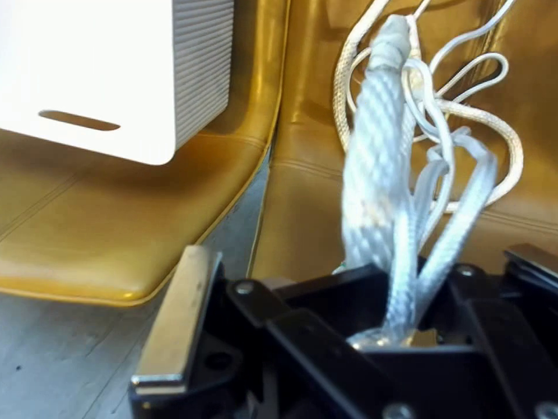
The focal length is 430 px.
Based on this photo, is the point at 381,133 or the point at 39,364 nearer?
the point at 381,133

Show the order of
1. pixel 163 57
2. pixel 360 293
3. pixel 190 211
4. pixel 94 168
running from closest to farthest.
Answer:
1. pixel 360 293
2. pixel 163 57
3. pixel 190 211
4. pixel 94 168

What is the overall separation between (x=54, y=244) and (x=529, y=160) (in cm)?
52.0

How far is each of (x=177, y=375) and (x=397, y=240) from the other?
85 mm

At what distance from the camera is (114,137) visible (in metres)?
0.429

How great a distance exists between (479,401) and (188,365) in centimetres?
5.7

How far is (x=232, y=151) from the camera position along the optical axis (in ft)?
1.723

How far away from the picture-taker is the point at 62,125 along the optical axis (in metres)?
0.436

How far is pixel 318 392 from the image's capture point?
0.256 ft

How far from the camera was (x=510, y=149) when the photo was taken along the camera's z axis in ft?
1.590

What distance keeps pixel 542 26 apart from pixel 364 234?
16.34 inches

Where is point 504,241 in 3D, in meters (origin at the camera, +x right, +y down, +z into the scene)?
(0.267, 0.038, 0.493)

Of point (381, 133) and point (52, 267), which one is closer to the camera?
point (381, 133)

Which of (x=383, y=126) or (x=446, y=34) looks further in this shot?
(x=446, y=34)

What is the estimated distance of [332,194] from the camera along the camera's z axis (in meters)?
0.520

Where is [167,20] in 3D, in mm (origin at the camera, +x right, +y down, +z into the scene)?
(-89, -152, 349)

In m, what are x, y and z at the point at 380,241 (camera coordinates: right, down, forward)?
(0.035, 0.011, 0.144)

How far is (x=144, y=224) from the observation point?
0.436m

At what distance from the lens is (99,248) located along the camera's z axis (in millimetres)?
413

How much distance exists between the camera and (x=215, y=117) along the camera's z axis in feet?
1.777

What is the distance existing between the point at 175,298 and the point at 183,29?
0.314 metres

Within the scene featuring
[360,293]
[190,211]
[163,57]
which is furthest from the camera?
[190,211]

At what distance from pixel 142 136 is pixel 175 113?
0.052 metres
